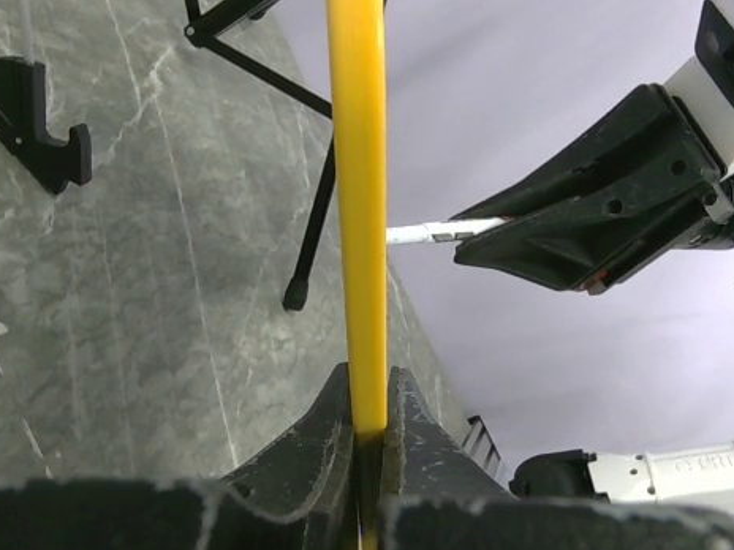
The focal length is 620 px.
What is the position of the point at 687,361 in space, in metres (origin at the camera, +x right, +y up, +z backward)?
(0.409, -0.110, -0.759)

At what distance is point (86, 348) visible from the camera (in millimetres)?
318

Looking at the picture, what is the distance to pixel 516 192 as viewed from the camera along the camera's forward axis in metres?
0.31

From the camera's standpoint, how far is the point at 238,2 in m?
0.53

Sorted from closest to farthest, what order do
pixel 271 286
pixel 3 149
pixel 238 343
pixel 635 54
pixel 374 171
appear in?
pixel 374 171 < pixel 3 149 < pixel 238 343 < pixel 271 286 < pixel 635 54

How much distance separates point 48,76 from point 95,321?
16.4 cm

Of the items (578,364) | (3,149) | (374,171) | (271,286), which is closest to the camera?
(374,171)

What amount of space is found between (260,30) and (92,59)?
38.6cm

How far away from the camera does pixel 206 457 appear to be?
35.7cm

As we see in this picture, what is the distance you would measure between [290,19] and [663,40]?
1.631 ft

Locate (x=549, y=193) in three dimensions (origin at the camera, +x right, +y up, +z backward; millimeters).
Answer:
(92, 41, -309)

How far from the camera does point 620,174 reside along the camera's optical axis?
31.1cm

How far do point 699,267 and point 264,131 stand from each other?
1.784ft

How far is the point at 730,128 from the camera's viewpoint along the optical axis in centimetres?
28.1

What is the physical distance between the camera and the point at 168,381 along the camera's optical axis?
359mm

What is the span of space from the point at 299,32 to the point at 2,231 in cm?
67.3

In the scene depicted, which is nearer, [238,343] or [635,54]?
[238,343]

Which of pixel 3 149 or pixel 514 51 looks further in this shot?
pixel 514 51

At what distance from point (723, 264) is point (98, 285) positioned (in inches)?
27.66

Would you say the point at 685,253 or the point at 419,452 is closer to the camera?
the point at 419,452

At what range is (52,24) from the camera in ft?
1.38

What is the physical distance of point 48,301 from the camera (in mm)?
312

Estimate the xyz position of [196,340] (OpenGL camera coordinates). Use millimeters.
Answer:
(-107, -42, -399)
